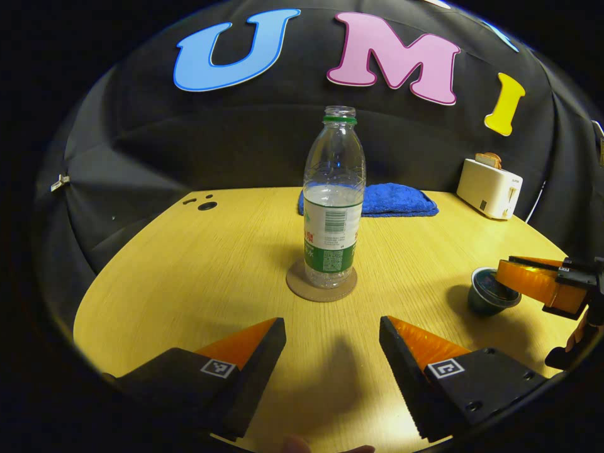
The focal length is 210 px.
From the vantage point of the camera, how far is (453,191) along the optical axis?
0.519 meters

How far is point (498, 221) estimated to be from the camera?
374 mm

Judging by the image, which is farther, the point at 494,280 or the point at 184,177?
the point at 184,177

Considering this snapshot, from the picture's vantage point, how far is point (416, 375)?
0.059 metres

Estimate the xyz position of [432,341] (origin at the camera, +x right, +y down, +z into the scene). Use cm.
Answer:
(7.5, 8.1, 8.5)

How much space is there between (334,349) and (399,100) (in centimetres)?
57.0

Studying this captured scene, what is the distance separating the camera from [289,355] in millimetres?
168

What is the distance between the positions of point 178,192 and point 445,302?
723 mm

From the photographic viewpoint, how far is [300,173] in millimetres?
528

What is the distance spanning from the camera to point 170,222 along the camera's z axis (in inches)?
16.82

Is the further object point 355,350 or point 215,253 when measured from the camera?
point 215,253

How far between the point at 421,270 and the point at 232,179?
0.525 meters

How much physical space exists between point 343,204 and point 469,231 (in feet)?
1.230

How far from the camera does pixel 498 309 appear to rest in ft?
0.433

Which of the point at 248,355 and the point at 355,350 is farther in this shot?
the point at 355,350

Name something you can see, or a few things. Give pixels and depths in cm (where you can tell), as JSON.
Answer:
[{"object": "coaster", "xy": [322, 294], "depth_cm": 23.8}, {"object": "water bottle", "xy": [334, 201]}, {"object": "teacup", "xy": [489, 292], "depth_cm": 14.2}]

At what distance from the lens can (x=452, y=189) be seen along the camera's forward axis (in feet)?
1.689

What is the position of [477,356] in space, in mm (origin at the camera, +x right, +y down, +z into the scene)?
(80, 73, 49)
